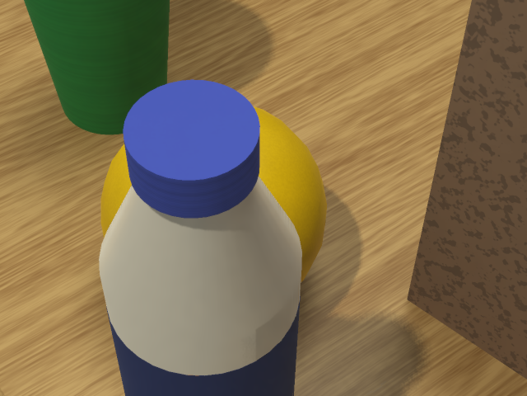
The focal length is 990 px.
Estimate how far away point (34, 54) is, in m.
0.460
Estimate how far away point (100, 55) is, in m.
0.387
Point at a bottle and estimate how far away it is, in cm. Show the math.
Pixel: (200, 252)
Opposite edges: (104, 238), (299, 238)
Size in the image = 299 - 104 = 195 px
Real size ≈ 4.9 cm
Distance = focal length · real size / size in the image = 990 · 4.9 / 195 = 24.9 cm
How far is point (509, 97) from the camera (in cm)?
27.7
